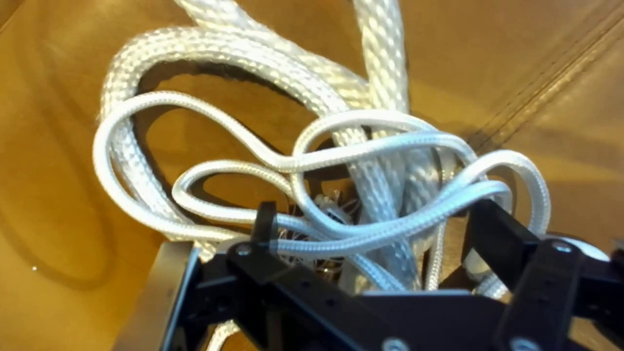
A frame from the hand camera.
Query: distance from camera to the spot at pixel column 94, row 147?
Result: 17.4 centimeters.
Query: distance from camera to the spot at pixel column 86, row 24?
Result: 18.8 centimeters.
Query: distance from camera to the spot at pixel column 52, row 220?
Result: 19.8 centimeters.
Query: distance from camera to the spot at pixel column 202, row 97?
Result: 18.4 centimeters.
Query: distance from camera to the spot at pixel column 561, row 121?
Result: 17.2 centimeters.
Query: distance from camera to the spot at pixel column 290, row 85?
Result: 16.2 centimeters.
